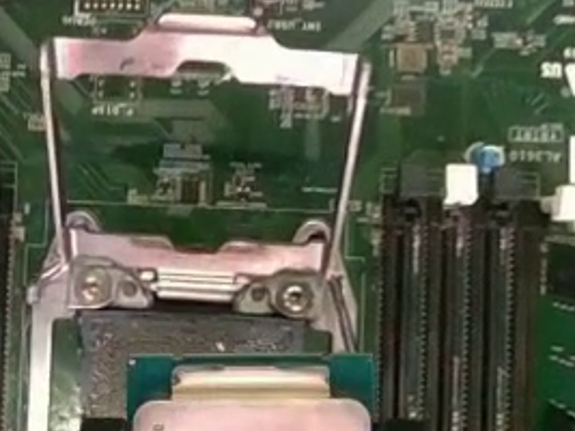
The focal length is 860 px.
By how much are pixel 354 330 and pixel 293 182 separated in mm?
37

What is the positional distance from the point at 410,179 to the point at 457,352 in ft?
0.140

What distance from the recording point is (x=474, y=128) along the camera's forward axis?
207mm

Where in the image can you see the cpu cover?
(201, 50)

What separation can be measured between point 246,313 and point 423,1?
0.085 metres

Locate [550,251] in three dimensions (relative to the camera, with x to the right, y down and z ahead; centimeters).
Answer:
(5.7, 0.7, 19.7)

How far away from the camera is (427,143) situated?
20.6 cm

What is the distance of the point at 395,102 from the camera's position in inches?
8.08

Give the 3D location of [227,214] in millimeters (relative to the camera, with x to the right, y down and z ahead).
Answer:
(-14, -1, 203)

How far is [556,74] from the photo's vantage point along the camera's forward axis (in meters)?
0.208

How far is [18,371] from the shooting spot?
0.199 m

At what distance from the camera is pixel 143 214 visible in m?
0.201

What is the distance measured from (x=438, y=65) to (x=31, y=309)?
0.112 metres

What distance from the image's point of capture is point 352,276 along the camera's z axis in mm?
206

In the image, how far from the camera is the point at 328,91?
0.676 ft
